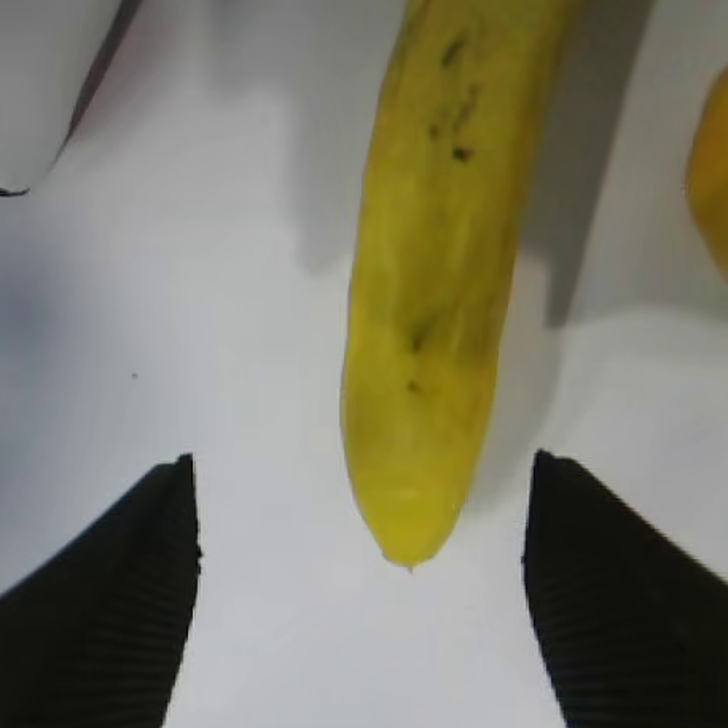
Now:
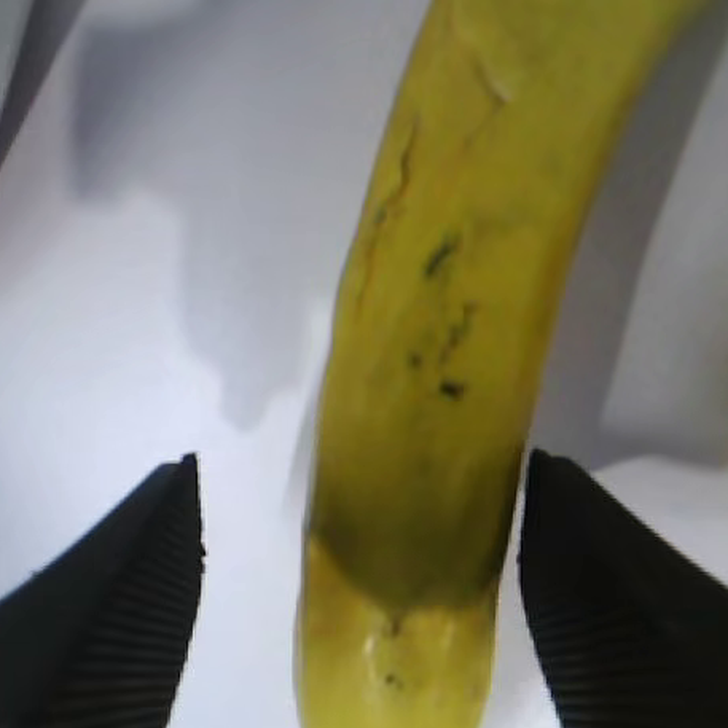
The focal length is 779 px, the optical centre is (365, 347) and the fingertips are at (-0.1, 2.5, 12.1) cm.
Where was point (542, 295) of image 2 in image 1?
[532, 84]
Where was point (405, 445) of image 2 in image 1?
[426, 198]
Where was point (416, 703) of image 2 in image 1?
[433, 407]
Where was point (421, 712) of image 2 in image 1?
[436, 415]
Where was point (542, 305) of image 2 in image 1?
[532, 92]
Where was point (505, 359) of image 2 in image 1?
[503, 130]
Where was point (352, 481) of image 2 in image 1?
[386, 233]
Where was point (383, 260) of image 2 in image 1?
[412, 57]
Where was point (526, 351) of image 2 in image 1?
[519, 128]
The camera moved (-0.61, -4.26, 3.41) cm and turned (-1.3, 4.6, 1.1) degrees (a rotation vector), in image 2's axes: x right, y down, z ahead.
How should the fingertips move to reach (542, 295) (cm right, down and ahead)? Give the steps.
Same point in image 1: (532, 84)
Lens distortion: small
With the camera's turn undone = (532, 84) rotated by (1.3, -4.6, -1.1) degrees = (463, 65)
Parallax in y = 65 - 295 = -230 px
Pixels from centre = 65 - 347 = -282 px
Depth = (focal length · move down - pixels from centre · move ahead) / parallax = (779 · (-4.26) - (-282) · 3.41) / (-230) = (-3318.54 - (-961.62)) / (-230) = -2356.92 / (-230) = 10.2 cm
Right of the camera = (x - centre x) · depth / focal length = (542 - 365) · 10.2 / 779 = 2.3 cm
Down from the camera = (y - centre y) · depth / focal length = (295 - 347) · 10.2 / 779 = -0.7 cm
Offset = (right, down, depth) - fingertips = (2.3, -0.7, 10.2) - (-0.1, 2.5, 12.1) = (2.4, -3.2, -1.9) cm
Between the fingers? no
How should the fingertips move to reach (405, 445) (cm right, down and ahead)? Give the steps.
Same point in image 1: (426, 198)
Lens distortion: small
With the camera's turn undone = (426, 198) rotated by (1.3, -4.6, -1.1) degrees = (360, 180)
Parallax in y = 180 - 445 = -265 px
Pixels from centre = 180 - 347 = -167 px
Depth = (focal length · move down - pixels from centre · move ahead) / parallax = (779 · (-4.26) - (-167) · 3.41) / (-265) = (-3318.54 - (-569.47)) / (-265) = -2749.07 / (-265) = 10.4 cm
Right of the camera = (x - centre x) · depth / focal length = (405 - 365) · 10.4 / 779 = 0.5 cm
Down from the camera = (y - centre y) · depth / focal length = (445 - 347) · 10.4 / 779 = 1.3 cm
Offset = (right, down, depth) - fingertips = (0.5, 1.3, 10.4) - (-0.1, 2.5, 12.1) = (0.6, -1.2, -1.7) cm
Between the fingers? no
